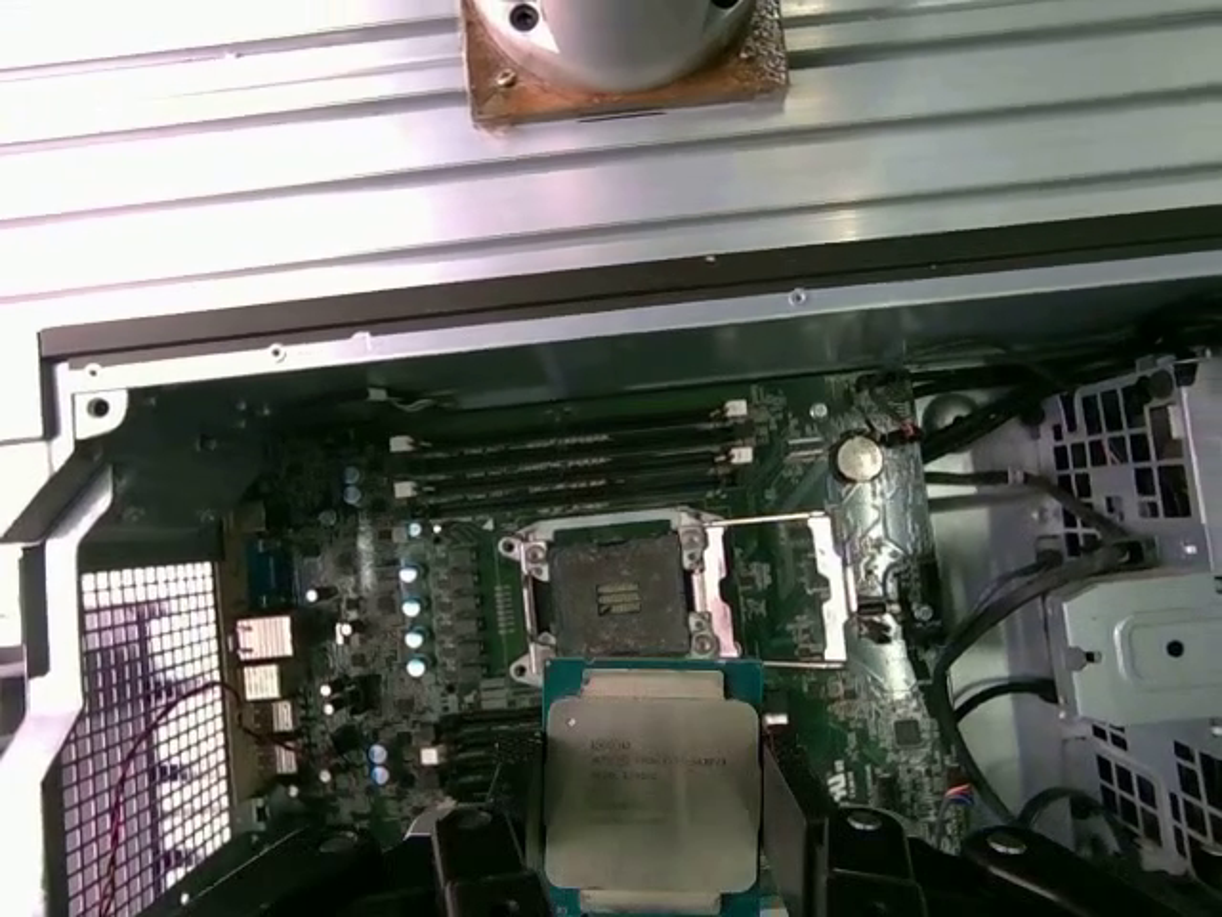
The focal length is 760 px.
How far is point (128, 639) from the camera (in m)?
0.252
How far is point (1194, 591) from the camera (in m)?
0.255
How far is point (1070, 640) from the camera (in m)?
0.256
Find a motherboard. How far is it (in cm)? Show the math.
Location: (440, 549)
Endpoints: (239, 627), (937, 603)
Size in the image = sqrt((937 - 239)^2 + (627 - 603)^2) = 698 px
Actual size ≈ 30.1 cm
Depth = focal length * actual size / size in the image = 760 * 30.1 / 698 = 32.8 cm
